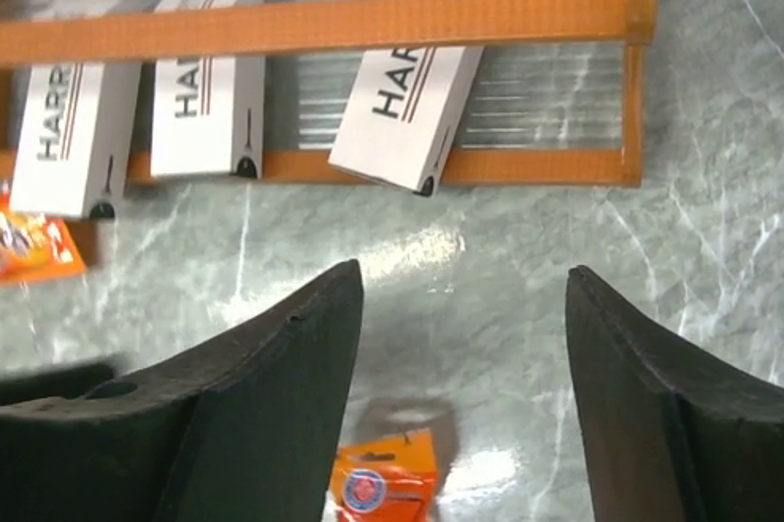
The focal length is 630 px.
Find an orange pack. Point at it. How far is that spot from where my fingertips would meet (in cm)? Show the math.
Where the fingertips would meet: pixel (459, 279), depth ~ 14.9 cm
Orange pack: pixel (383, 478), depth ~ 36.6 cm
Forward = object depth - fingertip depth = 36.6 - 14.9 = 21.7 cm
Right of the fingertips ~ -5.3 cm
Down from the fingertips ~ 14.5 cm
Straight-line distance = sqrt(forward**2 + right**2 + down**2) = sqrt(21.7**2 + (-5.3)**2 + 14.5**2) = 26.6 cm
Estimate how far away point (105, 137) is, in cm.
40.2
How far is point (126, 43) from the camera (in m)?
0.275
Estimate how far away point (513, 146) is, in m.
0.393
